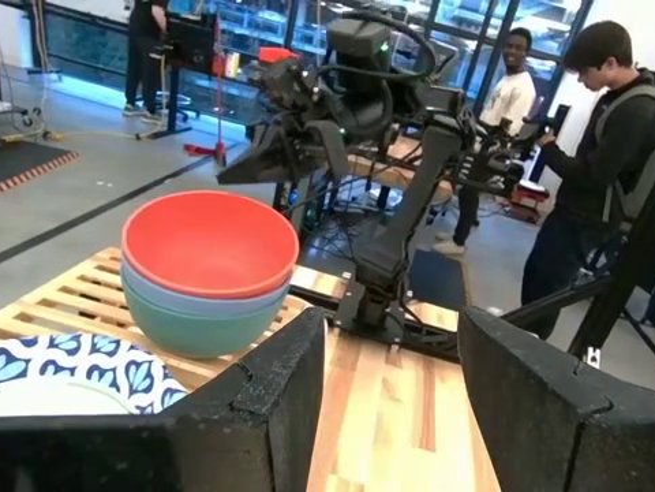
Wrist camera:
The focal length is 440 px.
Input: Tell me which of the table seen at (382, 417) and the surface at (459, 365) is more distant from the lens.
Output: surface at (459, 365)
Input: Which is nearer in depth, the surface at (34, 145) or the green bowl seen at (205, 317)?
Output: green bowl seen at (205, 317)
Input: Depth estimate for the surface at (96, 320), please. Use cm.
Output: 45.1
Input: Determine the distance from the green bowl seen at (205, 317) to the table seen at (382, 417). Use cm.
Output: 39.3
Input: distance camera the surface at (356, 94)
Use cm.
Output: 47.5
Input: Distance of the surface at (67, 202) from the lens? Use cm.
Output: 302.5
